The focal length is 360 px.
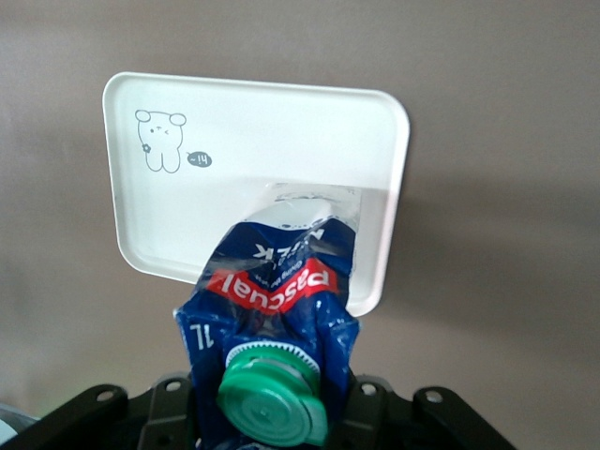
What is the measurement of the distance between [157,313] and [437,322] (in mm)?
335

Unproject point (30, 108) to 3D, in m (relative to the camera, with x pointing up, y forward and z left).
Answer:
(0.136, 0.414, 0.314)

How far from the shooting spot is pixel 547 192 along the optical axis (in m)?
0.299

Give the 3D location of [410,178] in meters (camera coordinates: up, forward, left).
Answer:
(0.043, 0.325, -0.097)

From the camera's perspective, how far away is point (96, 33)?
36.3cm

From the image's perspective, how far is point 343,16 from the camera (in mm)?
299

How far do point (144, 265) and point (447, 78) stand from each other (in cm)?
38.0

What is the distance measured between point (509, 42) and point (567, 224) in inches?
6.14

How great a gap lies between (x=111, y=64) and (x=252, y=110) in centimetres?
16.2

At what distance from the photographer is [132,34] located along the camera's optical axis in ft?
1.158

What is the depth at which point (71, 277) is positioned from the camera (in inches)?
19.04

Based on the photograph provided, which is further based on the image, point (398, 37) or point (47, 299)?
point (47, 299)

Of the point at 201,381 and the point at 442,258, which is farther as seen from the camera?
the point at 442,258

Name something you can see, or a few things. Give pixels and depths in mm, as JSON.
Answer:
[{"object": "milk", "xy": [272, 291], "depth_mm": 135}, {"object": "green cap", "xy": [272, 400], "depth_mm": 104}, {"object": "tray", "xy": [253, 141], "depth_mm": 353}]

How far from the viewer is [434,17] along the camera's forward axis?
0.925 ft

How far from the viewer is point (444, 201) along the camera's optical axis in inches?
12.73

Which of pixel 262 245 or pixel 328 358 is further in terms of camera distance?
pixel 262 245

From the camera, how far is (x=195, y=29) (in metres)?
0.335
